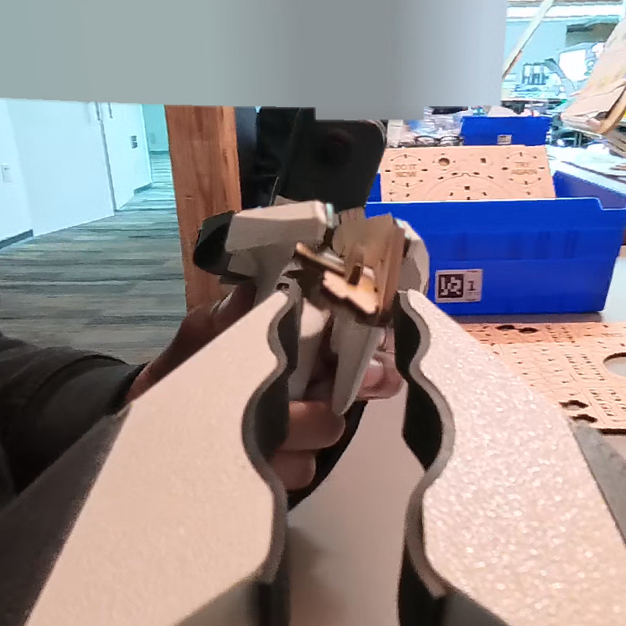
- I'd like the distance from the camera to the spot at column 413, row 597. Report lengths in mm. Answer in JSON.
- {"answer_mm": 74}
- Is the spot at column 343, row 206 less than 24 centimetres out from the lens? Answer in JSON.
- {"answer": false}
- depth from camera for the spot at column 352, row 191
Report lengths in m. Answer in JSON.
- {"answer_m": 0.309}
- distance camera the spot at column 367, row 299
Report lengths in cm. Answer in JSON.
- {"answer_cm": 15.3}
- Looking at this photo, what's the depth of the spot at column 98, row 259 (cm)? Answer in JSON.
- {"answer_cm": 399.3}
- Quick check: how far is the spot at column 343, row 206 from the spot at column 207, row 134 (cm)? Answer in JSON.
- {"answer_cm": 174.3}
